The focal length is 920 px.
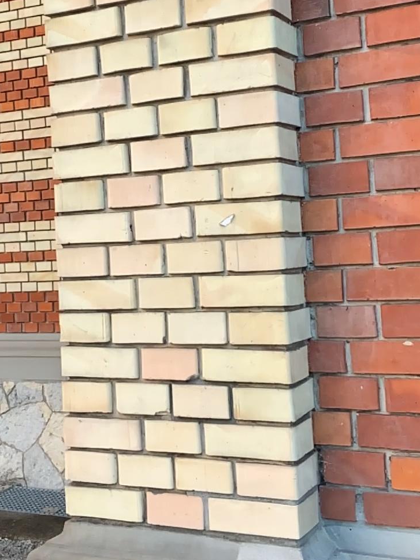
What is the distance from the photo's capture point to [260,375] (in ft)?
5.77

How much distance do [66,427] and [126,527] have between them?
9.3 inches

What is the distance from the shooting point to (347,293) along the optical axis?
180 centimetres

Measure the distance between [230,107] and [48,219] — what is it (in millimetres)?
473

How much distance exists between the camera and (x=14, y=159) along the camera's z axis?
6.48 feet

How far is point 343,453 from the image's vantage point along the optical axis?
182 cm

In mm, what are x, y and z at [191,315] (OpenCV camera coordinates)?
(-36, 67, 1792)

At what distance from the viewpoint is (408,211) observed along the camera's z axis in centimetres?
175

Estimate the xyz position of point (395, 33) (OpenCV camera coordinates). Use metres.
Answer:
(0.36, -0.47, 1.75)

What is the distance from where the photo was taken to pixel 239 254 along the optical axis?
5.73ft

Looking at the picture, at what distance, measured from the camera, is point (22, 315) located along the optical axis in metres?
1.99

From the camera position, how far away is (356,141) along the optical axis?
5.83 feet

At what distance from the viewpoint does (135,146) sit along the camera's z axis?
1828 millimetres

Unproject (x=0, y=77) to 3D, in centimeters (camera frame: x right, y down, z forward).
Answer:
(-46, -45, 198)
